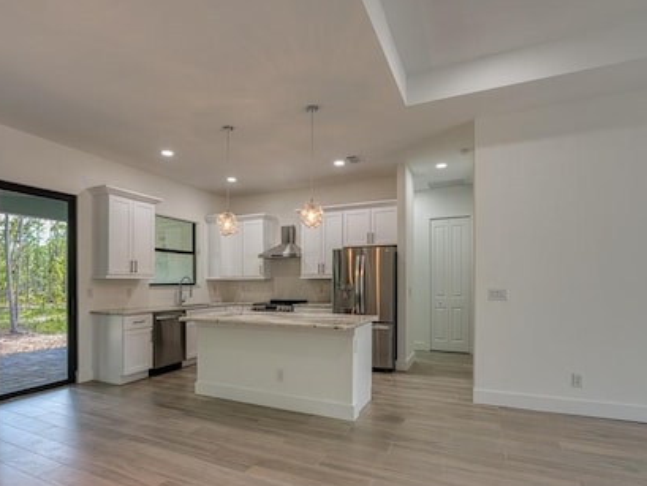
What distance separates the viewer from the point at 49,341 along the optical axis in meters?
4.52

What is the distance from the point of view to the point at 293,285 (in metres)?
6.98

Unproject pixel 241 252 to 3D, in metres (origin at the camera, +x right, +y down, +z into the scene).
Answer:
(-1.55, 0.19, 7.02)

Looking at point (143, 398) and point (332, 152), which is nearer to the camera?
point (143, 398)

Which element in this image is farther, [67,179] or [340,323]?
[67,179]

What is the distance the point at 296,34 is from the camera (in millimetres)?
2750

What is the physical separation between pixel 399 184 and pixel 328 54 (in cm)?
309

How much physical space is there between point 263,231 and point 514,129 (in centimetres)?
418

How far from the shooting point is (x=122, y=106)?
3.72 metres

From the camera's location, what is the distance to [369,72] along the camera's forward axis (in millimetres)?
3277

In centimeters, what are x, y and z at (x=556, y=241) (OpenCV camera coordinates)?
(227, 0, 399)

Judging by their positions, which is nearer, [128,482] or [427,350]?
[128,482]

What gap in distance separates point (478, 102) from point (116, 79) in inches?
131

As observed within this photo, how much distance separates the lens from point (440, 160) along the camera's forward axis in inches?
229

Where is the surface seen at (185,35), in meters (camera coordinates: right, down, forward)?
(-0.98, -1.45, 2.71)

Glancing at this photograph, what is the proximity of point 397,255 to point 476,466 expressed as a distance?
3.36m

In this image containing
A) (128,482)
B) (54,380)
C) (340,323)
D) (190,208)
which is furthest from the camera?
(190,208)

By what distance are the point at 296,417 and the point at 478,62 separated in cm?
370

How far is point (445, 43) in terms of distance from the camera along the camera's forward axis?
3459mm

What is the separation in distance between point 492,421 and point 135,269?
4744mm

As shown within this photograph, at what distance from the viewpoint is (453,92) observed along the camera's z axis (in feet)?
12.4

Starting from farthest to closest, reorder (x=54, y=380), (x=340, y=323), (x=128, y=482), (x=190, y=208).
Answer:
(x=190, y=208)
(x=54, y=380)
(x=340, y=323)
(x=128, y=482)

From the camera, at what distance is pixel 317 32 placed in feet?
8.99
